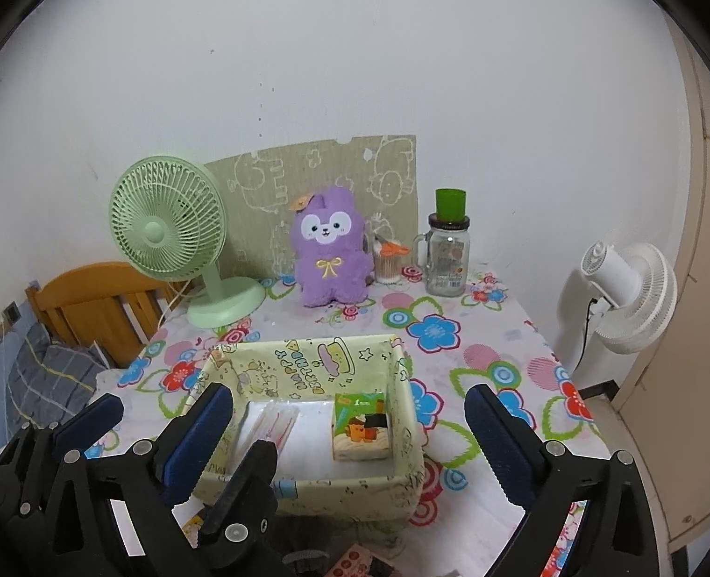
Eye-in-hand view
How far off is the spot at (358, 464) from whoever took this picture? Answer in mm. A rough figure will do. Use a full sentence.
The camera sees the spot at (358, 464) at a depth of 243 mm.
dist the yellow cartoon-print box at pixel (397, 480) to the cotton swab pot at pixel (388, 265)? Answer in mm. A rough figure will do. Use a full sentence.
The cotton swab pot at pixel (388, 265) lies at a distance from the yellow cartoon-print box at pixel (397, 480) of about 427 mm.
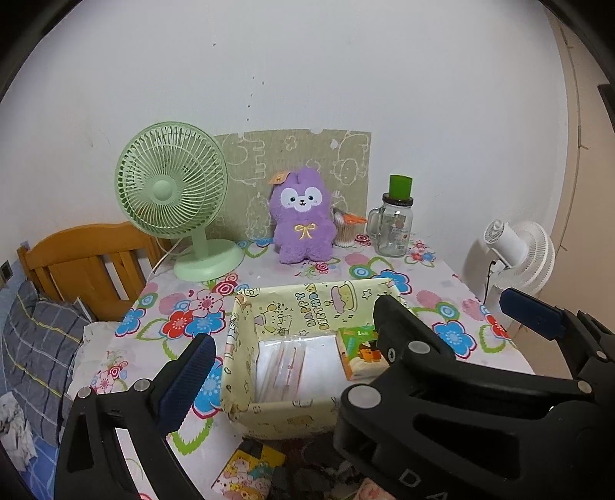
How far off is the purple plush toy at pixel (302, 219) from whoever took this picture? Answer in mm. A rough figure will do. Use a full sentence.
The camera sees the purple plush toy at pixel (302, 219) at a depth of 487 mm.
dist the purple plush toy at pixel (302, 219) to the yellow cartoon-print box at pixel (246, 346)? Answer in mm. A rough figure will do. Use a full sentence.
The yellow cartoon-print box at pixel (246, 346) lies at a distance from the purple plush toy at pixel (302, 219) of about 311 mm.
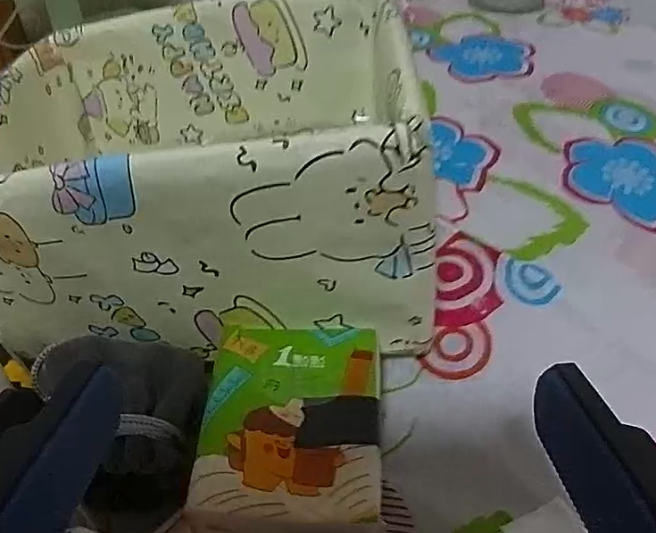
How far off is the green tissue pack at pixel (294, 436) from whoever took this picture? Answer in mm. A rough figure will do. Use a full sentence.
The camera sees the green tissue pack at pixel (294, 436) at a depth of 151 mm.
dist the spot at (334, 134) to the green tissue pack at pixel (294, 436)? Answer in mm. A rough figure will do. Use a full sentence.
The green tissue pack at pixel (294, 436) lies at a distance from the spot at (334, 134) of about 84 mm.
